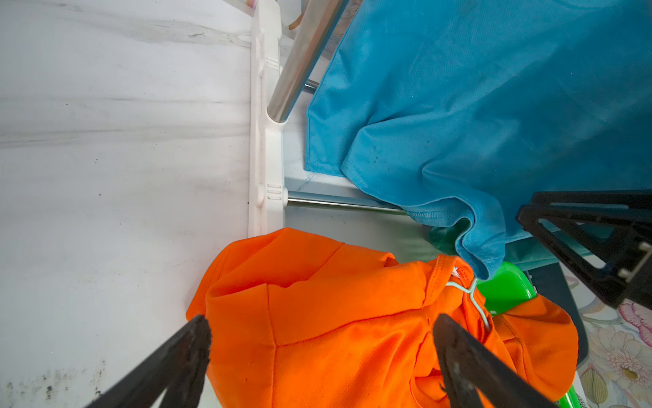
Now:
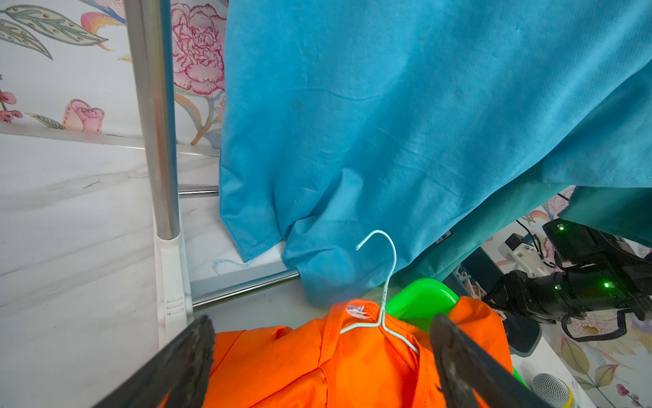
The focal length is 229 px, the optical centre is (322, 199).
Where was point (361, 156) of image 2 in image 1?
[504, 102]
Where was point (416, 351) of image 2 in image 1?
[487, 328]
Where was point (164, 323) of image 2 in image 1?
[263, 205]
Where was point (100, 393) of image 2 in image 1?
[197, 245]
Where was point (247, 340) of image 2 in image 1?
[354, 253]
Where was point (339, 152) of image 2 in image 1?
[494, 85]
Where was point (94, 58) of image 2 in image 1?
out of view
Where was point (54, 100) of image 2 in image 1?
out of view
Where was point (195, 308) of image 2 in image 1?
[288, 202]
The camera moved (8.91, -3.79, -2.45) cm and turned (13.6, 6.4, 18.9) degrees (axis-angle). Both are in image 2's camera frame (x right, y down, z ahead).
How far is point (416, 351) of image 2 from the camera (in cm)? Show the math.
Same point in image 1: (487, 328)
Lens distortion: small, but non-square pixels can throw off triangulation
Depth: about 26.7 cm
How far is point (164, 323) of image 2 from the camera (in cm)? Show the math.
Same point in image 1: (263, 205)
Lens distortion: small, but non-square pixels can throw off triangulation
Depth: about 22.5 cm
